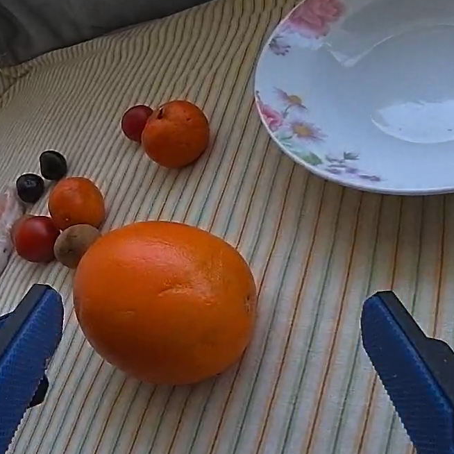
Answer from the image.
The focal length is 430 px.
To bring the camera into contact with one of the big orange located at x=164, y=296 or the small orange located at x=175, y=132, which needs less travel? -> the big orange
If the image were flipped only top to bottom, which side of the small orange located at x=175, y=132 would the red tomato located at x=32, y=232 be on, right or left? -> left
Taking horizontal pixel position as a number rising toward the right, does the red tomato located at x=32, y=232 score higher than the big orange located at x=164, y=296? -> no
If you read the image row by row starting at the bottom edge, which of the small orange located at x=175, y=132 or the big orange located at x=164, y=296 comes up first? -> the big orange
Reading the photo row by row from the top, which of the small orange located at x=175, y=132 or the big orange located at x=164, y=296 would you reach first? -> the small orange
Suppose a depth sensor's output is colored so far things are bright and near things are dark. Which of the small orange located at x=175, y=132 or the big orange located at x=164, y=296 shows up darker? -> the big orange
